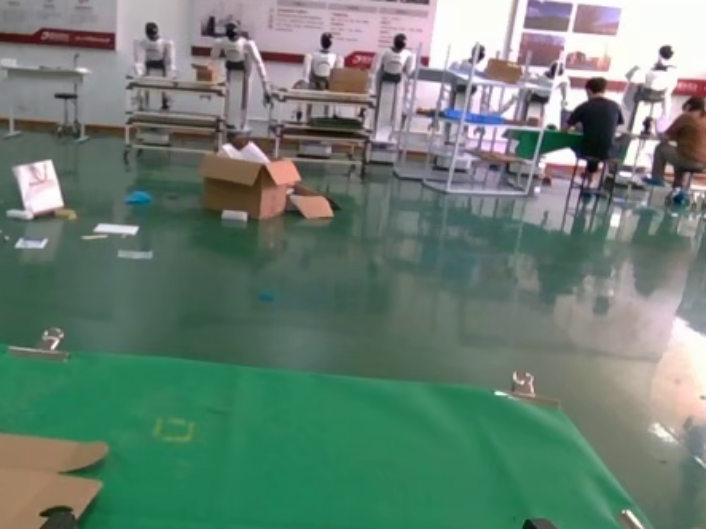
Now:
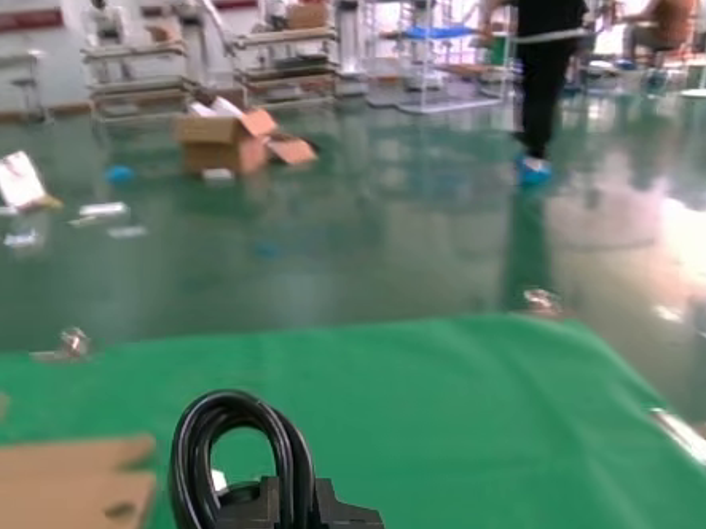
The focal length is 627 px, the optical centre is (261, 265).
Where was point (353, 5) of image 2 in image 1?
[395, 78]
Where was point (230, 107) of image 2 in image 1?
[259, 153]
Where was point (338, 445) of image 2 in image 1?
[293, 488]
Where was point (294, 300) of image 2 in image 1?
[287, 351]
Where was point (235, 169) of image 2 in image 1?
[252, 213]
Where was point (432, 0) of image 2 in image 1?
[473, 86]
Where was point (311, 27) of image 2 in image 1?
[352, 92]
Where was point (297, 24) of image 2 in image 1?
[338, 87]
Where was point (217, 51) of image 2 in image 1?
[257, 99]
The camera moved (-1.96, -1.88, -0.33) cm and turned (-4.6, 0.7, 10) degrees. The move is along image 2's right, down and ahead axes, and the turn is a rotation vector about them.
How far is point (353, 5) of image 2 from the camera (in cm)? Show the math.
Match in image 1: (395, 78)
Lens distortion: small
With the camera's turn undone = (395, 78) rotated by (4.6, -0.7, -10) degrees = (351, 2)
Parallax in y = 2 − 5 = -3 px, too small to triangulate
Estimated depth ≈ 620.0 cm
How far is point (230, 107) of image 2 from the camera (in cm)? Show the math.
Match in image 1: (259, 153)
Lens distortion: small
With the camera's turn undone = (259, 153) rotated by (4.6, -0.7, -10) degrees = (227, 103)
Parallax in y = 103 − 107 = -4 px, too small to triangulate
Estimated depth ≈ 441.5 cm
